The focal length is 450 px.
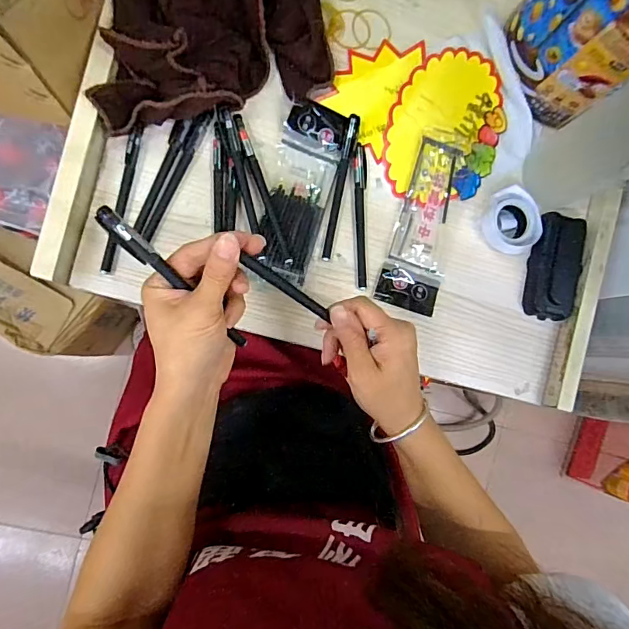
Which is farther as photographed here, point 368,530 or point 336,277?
point 336,277

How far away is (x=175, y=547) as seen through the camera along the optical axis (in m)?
0.333

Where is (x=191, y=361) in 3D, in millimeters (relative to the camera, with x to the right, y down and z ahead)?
(-85, 34, 311)

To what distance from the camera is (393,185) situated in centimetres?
46.2

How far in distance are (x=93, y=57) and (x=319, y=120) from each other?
198 millimetres

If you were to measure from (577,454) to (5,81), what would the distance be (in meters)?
1.352

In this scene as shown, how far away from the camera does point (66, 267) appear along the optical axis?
40.5 cm

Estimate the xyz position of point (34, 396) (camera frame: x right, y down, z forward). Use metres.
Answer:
(-0.711, 0.215, 1.142)

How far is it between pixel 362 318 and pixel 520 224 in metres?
0.235

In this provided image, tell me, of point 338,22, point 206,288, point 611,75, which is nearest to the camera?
point 206,288

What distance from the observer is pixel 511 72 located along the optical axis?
0.465 meters

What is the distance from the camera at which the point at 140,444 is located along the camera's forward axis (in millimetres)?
321

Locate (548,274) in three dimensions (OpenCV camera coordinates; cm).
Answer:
(24.1, -3.9, 46.3)

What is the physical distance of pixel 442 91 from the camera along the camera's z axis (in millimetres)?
474

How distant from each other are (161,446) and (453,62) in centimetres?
45.4

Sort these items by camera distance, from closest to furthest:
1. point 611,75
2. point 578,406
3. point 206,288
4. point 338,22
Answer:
1. point 206,288
2. point 611,75
3. point 338,22
4. point 578,406

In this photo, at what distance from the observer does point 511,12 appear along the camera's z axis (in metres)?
0.480

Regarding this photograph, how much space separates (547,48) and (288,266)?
302mm

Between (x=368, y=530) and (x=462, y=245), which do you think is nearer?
(x=368, y=530)

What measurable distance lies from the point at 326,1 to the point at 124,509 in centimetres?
48.6

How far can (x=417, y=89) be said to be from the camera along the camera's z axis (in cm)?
47.0

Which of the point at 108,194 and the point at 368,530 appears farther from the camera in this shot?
the point at 108,194

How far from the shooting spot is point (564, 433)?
1166mm
